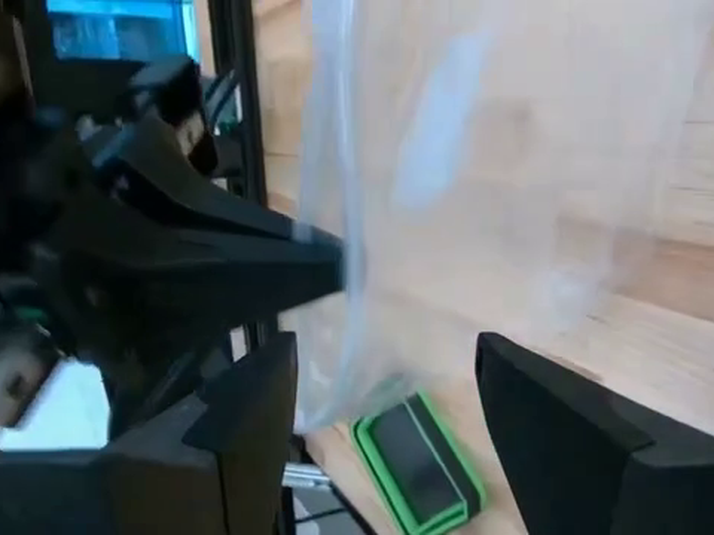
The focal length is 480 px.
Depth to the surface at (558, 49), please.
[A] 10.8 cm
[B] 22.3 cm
[B]
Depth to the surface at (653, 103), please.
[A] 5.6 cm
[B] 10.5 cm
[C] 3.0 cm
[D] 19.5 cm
[D]
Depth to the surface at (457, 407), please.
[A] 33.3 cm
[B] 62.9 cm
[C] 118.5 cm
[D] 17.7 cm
[A]
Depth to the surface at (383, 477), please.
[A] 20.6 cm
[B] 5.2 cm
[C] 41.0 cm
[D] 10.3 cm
[C]
